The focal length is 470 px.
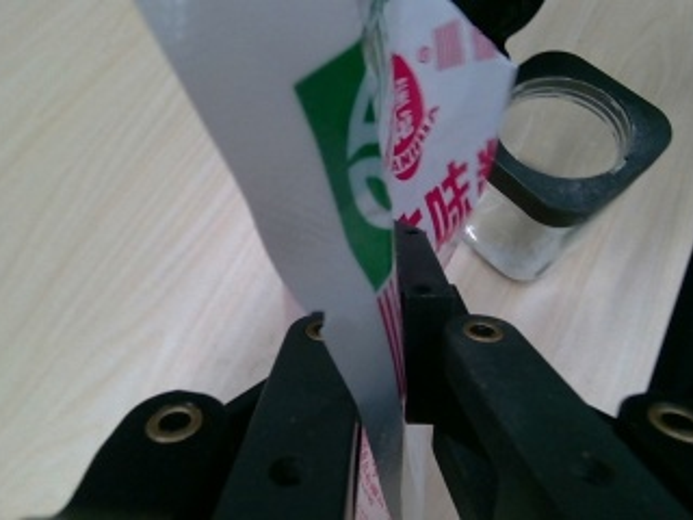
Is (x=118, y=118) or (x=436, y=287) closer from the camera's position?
(x=436, y=287)

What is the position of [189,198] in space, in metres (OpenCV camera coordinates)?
(-0.101, -0.040, 0.301)

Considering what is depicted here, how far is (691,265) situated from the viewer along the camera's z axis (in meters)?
0.344

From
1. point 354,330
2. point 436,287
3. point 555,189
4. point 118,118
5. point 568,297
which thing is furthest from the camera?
point 118,118

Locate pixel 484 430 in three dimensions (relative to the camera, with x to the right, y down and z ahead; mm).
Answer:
(18, 22, 62)

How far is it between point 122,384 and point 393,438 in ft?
0.728

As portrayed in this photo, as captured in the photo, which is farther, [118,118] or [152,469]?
[118,118]

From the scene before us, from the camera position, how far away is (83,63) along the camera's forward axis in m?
0.365

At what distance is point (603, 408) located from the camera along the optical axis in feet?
0.756

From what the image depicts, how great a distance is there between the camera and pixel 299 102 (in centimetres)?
4.3

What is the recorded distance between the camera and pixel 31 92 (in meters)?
0.356

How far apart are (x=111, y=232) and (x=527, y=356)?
286 millimetres

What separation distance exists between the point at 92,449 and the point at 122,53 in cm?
29.5

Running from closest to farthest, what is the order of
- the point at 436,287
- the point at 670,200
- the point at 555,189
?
the point at 436,287 → the point at 555,189 → the point at 670,200

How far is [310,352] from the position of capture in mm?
74

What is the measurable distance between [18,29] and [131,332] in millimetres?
310

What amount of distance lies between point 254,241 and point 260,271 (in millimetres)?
21

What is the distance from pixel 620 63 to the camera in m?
0.323

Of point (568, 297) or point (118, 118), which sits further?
point (118, 118)

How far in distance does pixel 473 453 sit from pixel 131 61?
39.2cm

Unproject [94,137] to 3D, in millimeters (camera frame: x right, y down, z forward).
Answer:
(-179, -87, 330)

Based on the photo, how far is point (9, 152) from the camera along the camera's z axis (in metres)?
0.330

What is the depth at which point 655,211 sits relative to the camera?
0.273 metres
